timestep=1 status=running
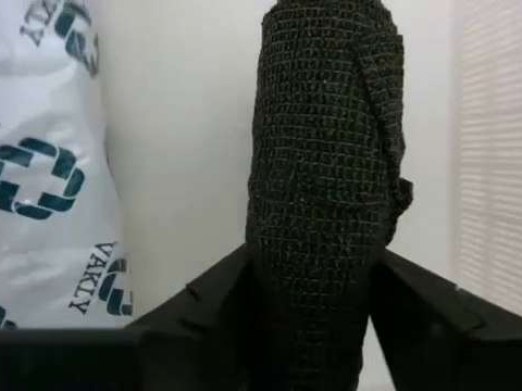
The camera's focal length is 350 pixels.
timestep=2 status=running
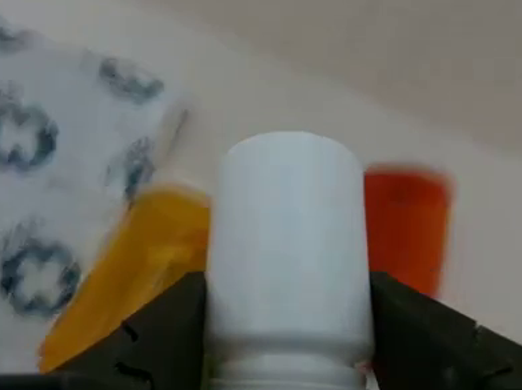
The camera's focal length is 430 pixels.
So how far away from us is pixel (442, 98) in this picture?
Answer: approx. 225 mm
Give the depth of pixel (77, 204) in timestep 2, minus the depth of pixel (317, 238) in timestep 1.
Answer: 98 mm
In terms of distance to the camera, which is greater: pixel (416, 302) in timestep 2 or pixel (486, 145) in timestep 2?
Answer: pixel (486, 145) in timestep 2
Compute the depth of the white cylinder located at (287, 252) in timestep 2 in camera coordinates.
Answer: approx. 90 mm
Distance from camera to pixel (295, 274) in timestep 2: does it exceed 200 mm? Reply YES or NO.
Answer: NO
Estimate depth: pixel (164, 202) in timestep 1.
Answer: approx. 148 mm
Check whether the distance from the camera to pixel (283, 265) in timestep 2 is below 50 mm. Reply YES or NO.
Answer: NO
